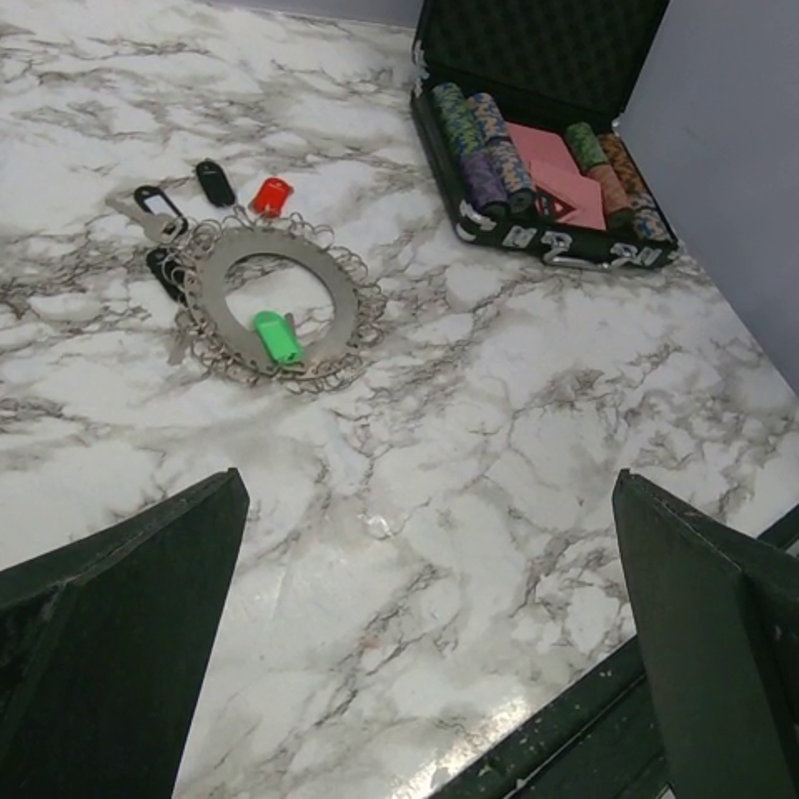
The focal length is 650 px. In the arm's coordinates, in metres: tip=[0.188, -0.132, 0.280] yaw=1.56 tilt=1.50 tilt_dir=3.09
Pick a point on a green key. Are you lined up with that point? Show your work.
Green key: at (275, 328)
Spot straight below the gripper: (214, 701)
Error right in the image ≈ -0.010 m (measured parallel to the ground, though from here the point appears right of the landing spot)
Error up in the image ≈ 0.248 m
Image right, in the arm's axes = (cos(yaw), sin(yaw)) = (cos(1.56), sin(1.56)) = (0.011, 1.000)
Image up, in the arm's axes = (-sin(yaw), cos(yaw)) = (-1.000, 0.011)
Move = error right · image right + error up · image up = -0.010 · (0.011, 1.000) + 0.248 · (-1.000, 0.011) = (-0.248, -0.007) m
New position = tip + move = (0.188, -0.132) + (-0.248, -0.007) = (-0.060, -0.139) m
Length of the move = √((-0.248)² + (-0.007)²) = 0.248 m
Lined up (within 0.02 m)? 0.248 ≥ 0.02, so no
